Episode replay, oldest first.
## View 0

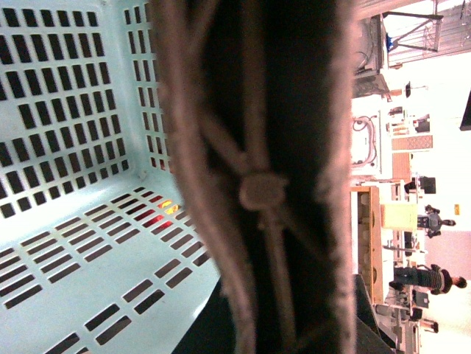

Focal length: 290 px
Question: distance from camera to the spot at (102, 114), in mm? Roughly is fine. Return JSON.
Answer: {"estimate_mm": 303}

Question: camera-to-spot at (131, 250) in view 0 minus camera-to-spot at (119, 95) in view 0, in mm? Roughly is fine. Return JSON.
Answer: {"estimate_mm": -41}

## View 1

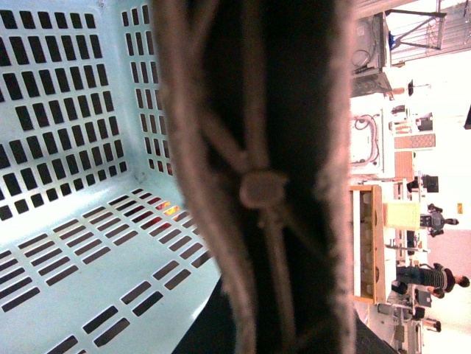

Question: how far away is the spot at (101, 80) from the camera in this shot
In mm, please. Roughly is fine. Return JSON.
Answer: {"estimate_mm": 294}

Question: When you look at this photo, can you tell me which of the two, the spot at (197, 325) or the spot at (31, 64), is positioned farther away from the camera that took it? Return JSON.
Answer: {"estimate": "spot at (31, 64)"}

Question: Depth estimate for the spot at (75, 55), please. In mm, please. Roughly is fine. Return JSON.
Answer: {"estimate_mm": 272}

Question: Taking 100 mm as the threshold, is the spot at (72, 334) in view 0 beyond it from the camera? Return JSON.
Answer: {"estimate": true}

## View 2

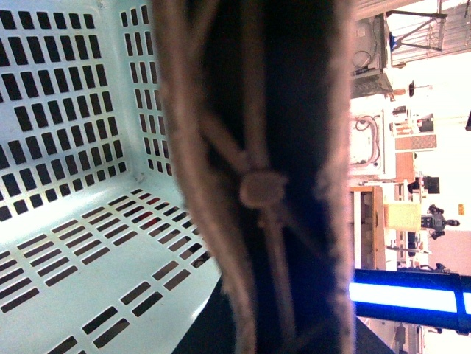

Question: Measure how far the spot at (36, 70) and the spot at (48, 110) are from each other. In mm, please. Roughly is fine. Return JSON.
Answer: {"estimate_mm": 35}

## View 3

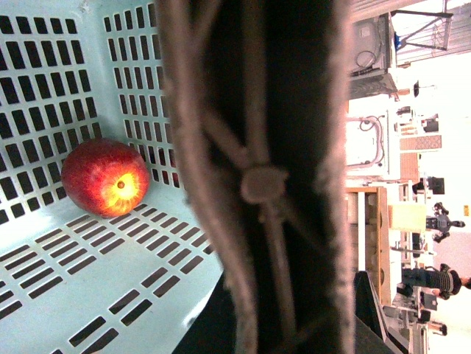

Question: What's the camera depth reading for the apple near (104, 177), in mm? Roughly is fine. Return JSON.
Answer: {"estimate_mm": 272}

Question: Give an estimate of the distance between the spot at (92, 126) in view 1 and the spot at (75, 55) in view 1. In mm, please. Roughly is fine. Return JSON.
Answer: {"estimate_mm": 68}

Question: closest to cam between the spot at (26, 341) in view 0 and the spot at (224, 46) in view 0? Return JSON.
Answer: {"estimate": "spot at (224, 46) in view 0"}

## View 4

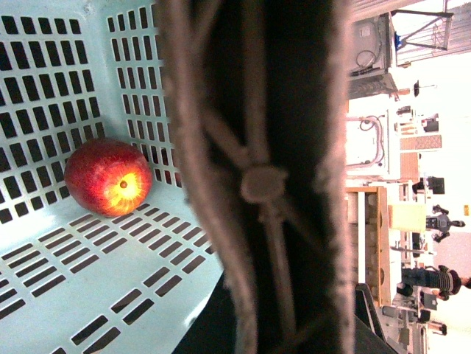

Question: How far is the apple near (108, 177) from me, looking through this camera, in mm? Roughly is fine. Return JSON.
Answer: {"estimate_mm": 266}

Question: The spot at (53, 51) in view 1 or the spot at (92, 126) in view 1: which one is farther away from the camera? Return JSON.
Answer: {"estimate": "spot at (92, 126) in view 1"}

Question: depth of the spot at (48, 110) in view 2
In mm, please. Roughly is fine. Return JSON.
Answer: {"estimate_mm": 266}

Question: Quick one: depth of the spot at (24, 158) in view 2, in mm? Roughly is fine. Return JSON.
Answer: {"estimate_mm": 263}

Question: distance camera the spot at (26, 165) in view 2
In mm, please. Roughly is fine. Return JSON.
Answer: {"estimate_mm": 266}

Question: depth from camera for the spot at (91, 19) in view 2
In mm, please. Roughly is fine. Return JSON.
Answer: {"estimate_mm": 271}

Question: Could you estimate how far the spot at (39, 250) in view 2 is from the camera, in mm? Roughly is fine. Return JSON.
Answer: {"estimate_mm": 265}

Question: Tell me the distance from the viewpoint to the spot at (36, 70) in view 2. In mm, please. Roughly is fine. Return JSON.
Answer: {"estimate_mm": 251}

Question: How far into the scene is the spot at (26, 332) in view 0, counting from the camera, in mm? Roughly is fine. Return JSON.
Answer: {"estimate_mm": 203}

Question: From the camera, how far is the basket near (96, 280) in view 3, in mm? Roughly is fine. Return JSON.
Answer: {"estimate_mm": 241}

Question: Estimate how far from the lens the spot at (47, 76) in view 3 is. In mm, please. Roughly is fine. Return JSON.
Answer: {"estimate_mm": 268}

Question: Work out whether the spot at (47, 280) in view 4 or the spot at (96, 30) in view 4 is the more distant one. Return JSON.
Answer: {"estimate": "spot at (96, 30) in view 4"}

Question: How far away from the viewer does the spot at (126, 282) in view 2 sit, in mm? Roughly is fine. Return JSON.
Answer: {"estimate_mm": 236}

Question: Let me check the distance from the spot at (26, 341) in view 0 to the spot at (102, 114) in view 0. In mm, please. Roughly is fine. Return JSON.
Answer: {"estimate_mm": 207}

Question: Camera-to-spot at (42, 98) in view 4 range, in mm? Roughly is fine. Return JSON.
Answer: {"estimate_mm": 267}

